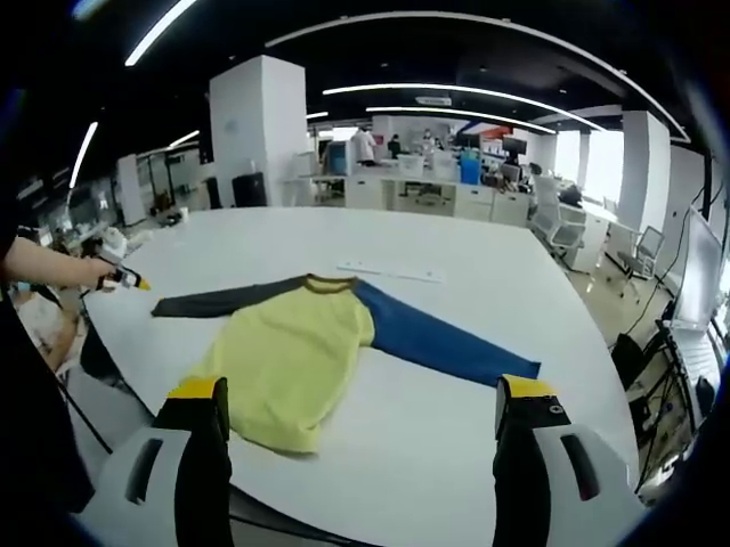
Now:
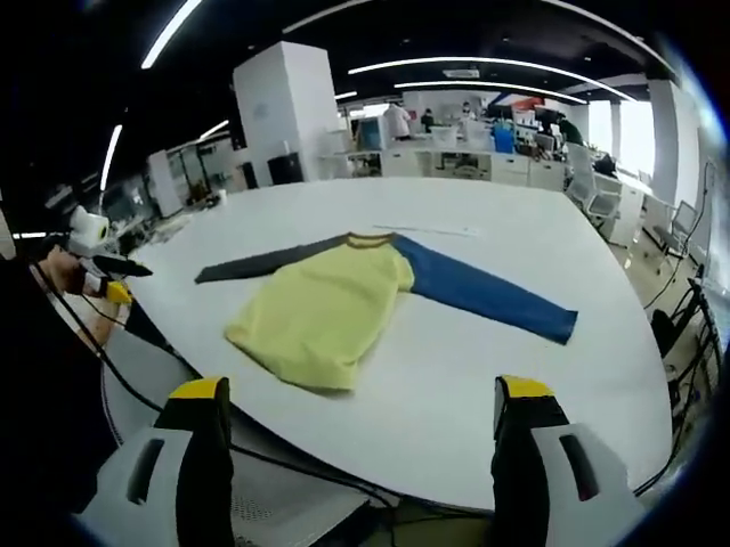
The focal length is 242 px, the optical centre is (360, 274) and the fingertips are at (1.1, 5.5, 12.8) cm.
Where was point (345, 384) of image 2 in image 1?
[308, 448]
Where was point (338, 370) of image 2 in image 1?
[300, 434]
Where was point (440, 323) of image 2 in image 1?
[402, 380]
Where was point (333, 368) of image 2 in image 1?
[295, 431]
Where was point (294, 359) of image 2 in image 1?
[256, 419]
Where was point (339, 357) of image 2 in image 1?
[300, 419]
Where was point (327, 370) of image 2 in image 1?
[290, 433]
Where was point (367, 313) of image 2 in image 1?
[329, 370]
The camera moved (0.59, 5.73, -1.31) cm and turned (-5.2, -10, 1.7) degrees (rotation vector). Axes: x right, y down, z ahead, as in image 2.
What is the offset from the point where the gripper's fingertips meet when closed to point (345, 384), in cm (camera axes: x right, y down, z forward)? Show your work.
Same point in image 1: (308, 448)
Lens distortion: too large to triangulate
Depth ≈ 28.6 cm
Right of the camera ≈ -1.9 cm
Down from the camera ≈ 14.1 cm
From the fingertips = (right, down, depth) - fingertips = (-1.9, 14.1, 28.6) - (1.1, 5.5, 12.8) = (-3.0, 8.6, 15.8) cm
Between the fingers? no
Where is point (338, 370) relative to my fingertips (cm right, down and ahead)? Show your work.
Same point in image 1: (300, 434)
Lens distortion: too large to triangulate
Depth ≈ 30.0 cm
Right of the camera ≈ -2.9 cm
Down from the camera ≈ 12.6 cm
From the fingertips = (right, down, depth) - fingertips = (-2.9, 12.6, 30.0) - (1.1, 5.5, 12.8) = (-4.0, 7.1, 17.2) cm
Between the fingers? no
